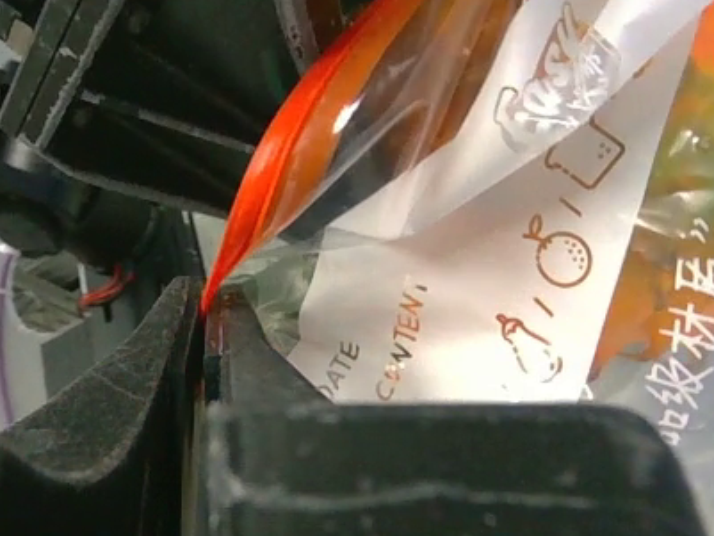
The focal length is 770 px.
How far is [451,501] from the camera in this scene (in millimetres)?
34

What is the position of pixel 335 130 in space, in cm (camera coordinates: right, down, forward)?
(-0.4, -2.2, 12.5)

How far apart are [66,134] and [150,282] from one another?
34.7 centimetres

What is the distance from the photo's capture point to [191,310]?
0.424ft

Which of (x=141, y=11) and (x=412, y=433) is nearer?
(x=412, y=433)

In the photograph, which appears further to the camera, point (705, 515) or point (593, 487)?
point (705, 515)

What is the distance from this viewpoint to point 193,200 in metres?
0.154

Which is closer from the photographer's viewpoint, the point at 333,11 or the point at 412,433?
the point at 412,433

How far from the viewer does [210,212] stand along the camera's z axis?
0.520 ft

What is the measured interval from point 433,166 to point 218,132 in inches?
1.52

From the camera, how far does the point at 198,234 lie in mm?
479

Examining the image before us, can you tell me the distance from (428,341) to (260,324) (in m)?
0.028

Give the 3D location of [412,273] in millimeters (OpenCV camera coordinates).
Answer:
(9, 1, 135)

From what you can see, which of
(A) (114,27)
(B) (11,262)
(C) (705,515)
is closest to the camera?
(A) (114,27)

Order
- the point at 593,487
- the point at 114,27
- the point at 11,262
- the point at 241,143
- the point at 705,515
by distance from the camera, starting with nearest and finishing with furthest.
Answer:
the point at 593,487 < the point at 114,27 < the point at 241,143 < the point at 705,515 < the point at 11,262

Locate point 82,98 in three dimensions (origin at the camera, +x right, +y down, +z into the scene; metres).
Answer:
(-0.047, -0.029, 0.125)

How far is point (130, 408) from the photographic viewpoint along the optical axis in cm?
8.7

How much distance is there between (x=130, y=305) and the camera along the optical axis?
473 mm

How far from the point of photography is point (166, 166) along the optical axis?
0.489 ft

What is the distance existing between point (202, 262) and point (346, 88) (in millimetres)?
361

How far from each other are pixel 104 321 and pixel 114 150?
14.13 inches

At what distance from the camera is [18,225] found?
387 mm
